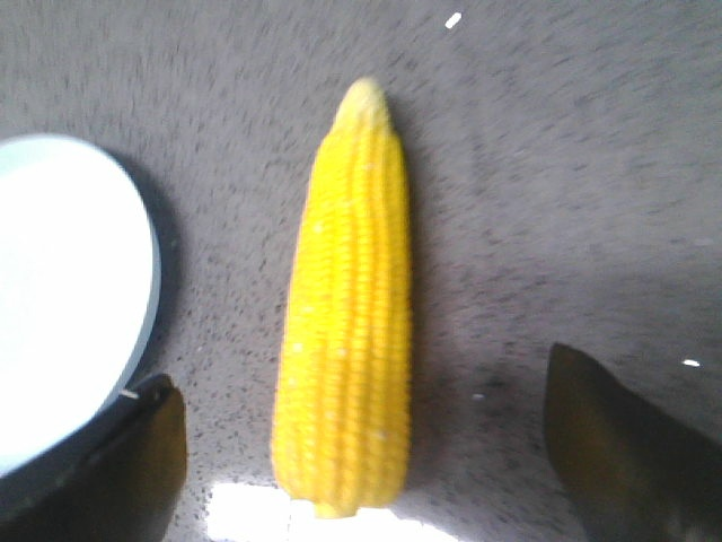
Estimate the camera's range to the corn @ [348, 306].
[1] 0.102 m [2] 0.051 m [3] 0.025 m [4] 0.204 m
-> [4] 0.204 m
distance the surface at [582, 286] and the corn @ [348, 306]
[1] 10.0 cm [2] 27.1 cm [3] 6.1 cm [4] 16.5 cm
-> [1] 10.0 cm
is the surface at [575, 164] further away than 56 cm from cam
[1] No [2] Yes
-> [1] No
